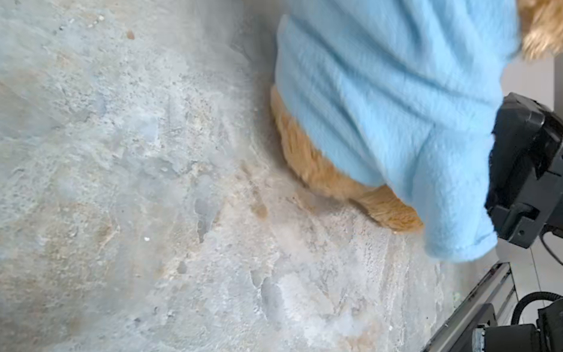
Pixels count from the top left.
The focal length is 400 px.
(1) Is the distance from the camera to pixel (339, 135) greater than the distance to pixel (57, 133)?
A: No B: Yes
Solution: B
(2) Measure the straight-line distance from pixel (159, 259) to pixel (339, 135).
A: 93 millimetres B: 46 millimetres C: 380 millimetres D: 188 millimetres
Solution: A
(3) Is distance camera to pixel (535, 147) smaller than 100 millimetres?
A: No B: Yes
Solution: A
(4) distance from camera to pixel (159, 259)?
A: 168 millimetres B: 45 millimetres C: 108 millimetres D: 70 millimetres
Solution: A
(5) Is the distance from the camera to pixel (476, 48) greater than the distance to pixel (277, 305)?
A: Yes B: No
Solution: B
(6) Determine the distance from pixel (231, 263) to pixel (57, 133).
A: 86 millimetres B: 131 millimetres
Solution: A
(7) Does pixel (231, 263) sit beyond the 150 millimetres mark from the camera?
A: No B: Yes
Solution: B
